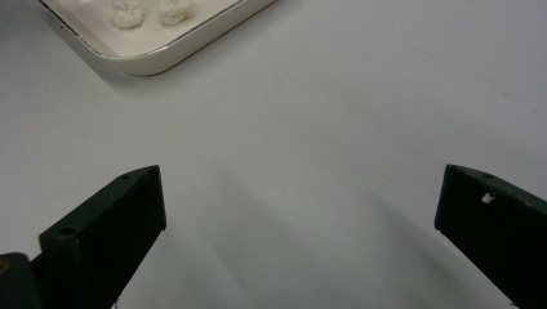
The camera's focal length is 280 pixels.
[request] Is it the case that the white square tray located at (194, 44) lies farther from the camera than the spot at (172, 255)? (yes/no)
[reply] Yes.
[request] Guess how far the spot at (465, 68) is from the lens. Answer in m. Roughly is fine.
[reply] I'd estimate 0.15 m.
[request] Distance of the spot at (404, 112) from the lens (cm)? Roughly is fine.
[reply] It's roughly 14 cm from the lens.
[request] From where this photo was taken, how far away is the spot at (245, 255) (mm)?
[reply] 107 mm from the camera.
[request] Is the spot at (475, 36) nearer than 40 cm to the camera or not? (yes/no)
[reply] Yes.
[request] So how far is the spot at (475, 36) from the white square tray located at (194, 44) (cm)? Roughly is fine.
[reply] approx 17 cm
